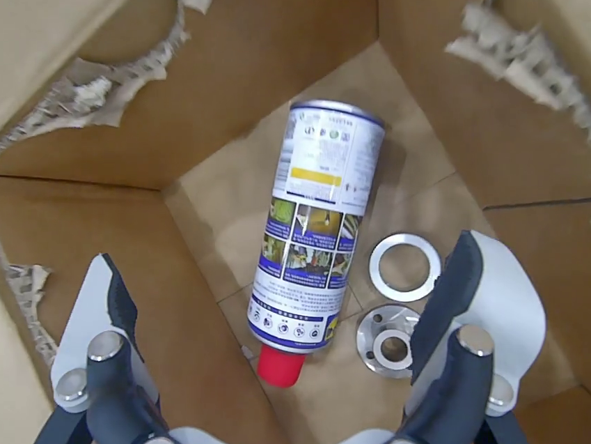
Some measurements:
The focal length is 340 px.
(1) What's the end-to-end length of the spray can near (x=313, y=228)? Roughly is fine.
Solution: Approximately 0.20 m.
(2) How wide is the spray can near (x=313, y=228), so I know how far to open the claw? Roughly is fine.
Solution: Maybe 0.06 m.
(3) Between the flanged disc near (x=372, y=339) and the spray can near (x=313, y=228), what's closest to the camera?
Solution: The spray can is in front.
